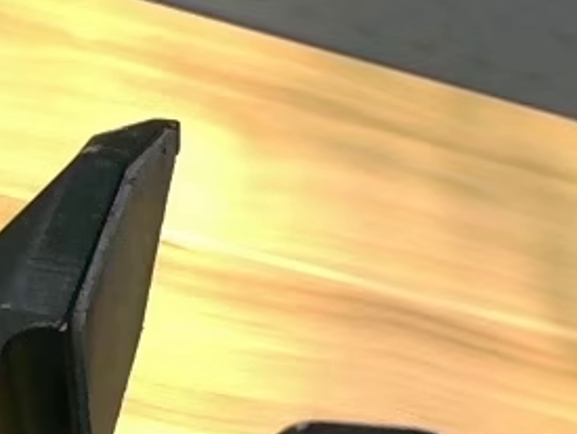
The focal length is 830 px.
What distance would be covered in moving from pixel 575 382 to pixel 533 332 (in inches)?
0.76

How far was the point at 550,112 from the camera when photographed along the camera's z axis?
0.33 meters

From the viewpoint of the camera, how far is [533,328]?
259 millimetres

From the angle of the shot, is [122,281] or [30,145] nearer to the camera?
[122,281]

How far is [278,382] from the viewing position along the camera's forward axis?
244 mm

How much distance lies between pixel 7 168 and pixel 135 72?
0.06 metres

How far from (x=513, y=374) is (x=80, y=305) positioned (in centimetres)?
19.6

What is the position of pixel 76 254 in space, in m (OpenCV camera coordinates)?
(-0.021, 0.004, 0.085)

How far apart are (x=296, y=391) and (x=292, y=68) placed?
126mm

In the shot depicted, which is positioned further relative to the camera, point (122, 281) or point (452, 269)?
point (452, 269)

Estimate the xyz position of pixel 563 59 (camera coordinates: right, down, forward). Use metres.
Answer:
(0.104, -0.059, 0.302)

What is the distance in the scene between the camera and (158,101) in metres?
0.30

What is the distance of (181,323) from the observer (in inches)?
9.90

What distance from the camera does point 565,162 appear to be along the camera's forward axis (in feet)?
0.98

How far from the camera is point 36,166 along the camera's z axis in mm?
278

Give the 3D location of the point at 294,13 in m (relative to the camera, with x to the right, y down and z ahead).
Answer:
(0.002, -0.077, 0.309)

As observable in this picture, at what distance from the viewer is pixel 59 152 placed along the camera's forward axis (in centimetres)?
28.2

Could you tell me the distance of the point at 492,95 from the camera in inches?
12.77

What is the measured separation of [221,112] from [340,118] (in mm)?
43
